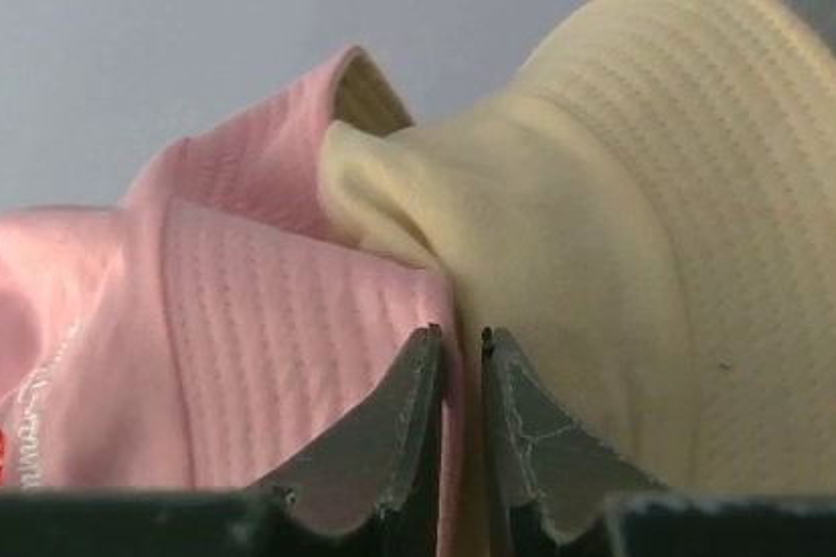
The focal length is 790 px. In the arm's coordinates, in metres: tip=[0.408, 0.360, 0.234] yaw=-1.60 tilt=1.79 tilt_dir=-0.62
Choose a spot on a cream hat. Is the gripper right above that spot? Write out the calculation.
Cream hat: at (717, 199)
Where the gripper would land: (660, 425)
Offset right in the image ≈ 0.042 m
Offset up in the image ≈ 0.027 m
Image right, in the arm's axes = (cos(yaw), sin(yaw)) = (cos(-1.60), sin(-1.60)) = (-0.029, -1.000)
Image up, in the arm's axes = (-sin(yaw), cos(yaw)) = (1.000, -0.029)
Move = offset right × image right + offset up × image up = 0.042 × (-0.029, -1.000) + 0.027 × (1.000, -0.029) = (0.026, -0.043) m
New position = tip + move = (0.408, 0.360) + (0.026, -0.043) = (0.434, 0.317) m
Length of the move = √(0.026² + (-0.043)²) = 0.050 m
Lined up (within 0.02 m)? 0.050 ≥ 0.02, so no
